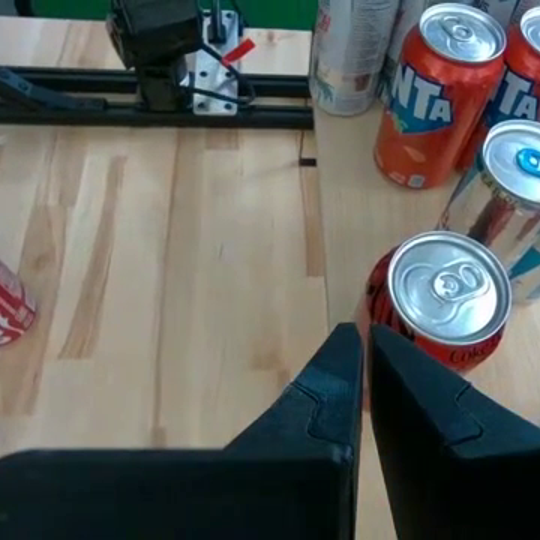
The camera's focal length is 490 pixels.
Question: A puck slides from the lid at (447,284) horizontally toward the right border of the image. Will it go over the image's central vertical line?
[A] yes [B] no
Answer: B

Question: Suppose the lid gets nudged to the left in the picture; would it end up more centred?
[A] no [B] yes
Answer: B

